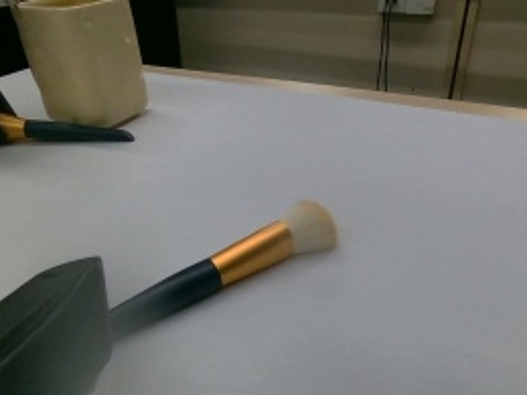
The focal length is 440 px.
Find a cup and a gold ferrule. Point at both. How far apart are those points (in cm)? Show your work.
Cup: at (78, 33), depth ≈ 36.7 cm
Gold ferrule: at (264, 248), depth ≈ 23.7 cm
Gap in the image plane ≈ 24.1 cm
Depth gap = 36.7 - 23.7 = 13.0 cm
Total distance = sqrt(gap in the image plane^2 + depth gap^2) = sqrt(24.1^2 + 13.0^2) = 27.4 cm
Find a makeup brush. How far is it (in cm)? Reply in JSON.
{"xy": [300, 233], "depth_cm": 24.5}
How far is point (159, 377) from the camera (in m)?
0.19
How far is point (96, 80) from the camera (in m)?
0.39
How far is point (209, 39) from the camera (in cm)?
166.8
